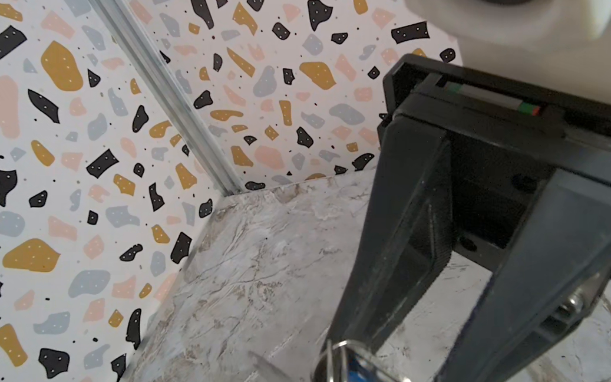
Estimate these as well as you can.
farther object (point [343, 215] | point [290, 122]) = point [290, 122]
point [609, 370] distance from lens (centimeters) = 32.0
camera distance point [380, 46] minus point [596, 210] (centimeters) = 50.6
